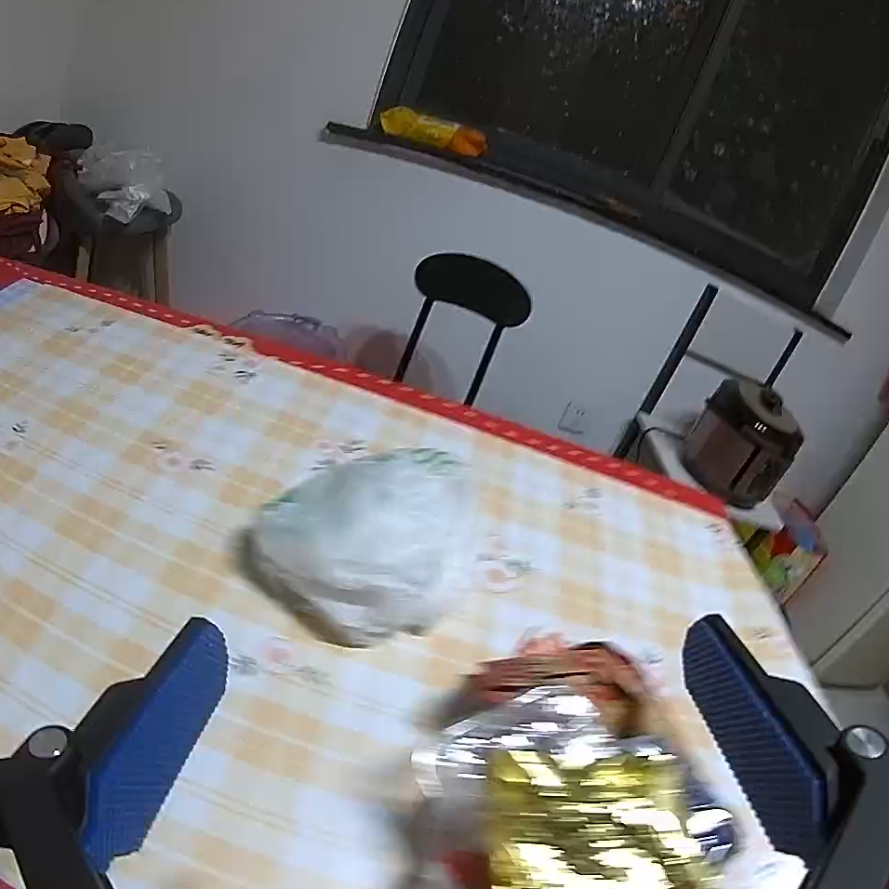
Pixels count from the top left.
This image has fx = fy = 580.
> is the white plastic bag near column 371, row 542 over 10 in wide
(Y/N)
N
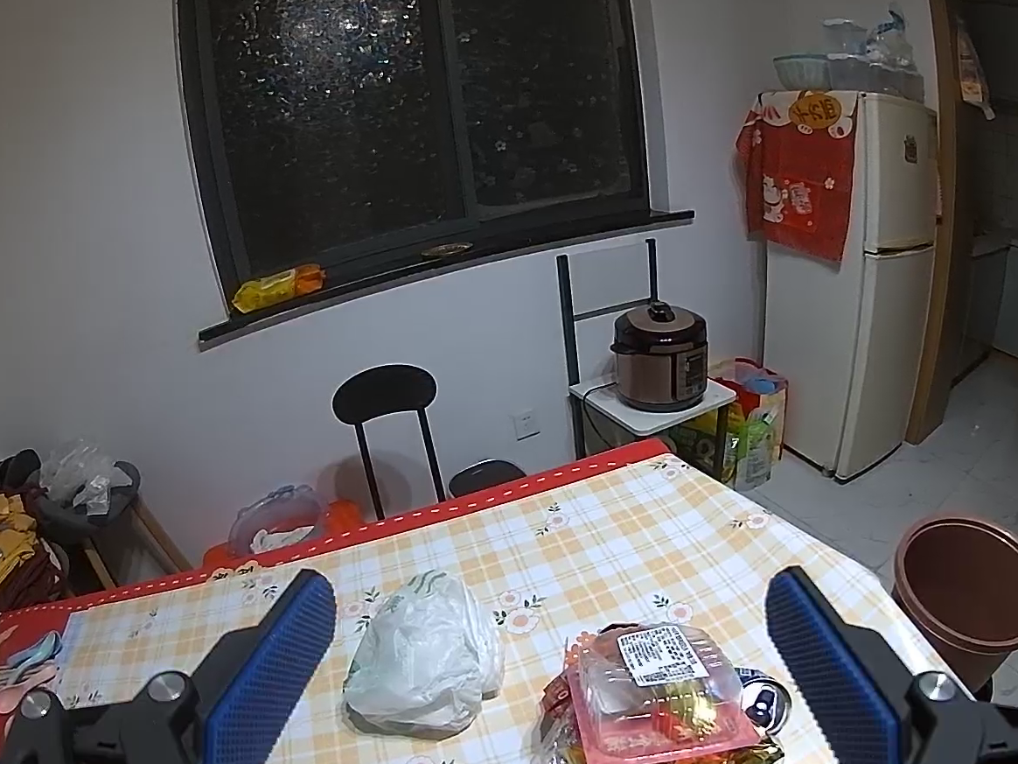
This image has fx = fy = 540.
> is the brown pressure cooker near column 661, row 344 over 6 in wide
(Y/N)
Y
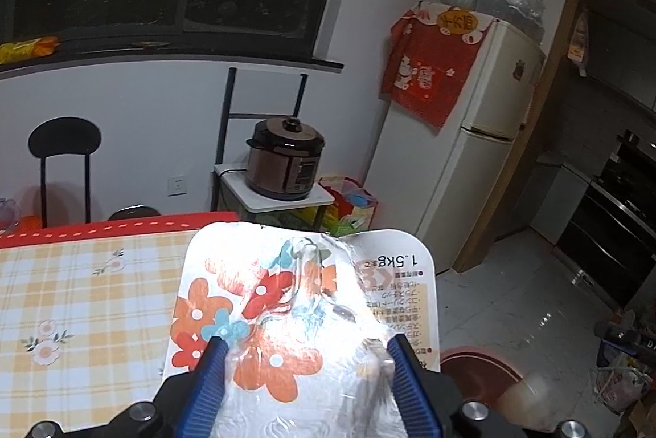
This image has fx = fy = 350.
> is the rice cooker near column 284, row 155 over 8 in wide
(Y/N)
Y
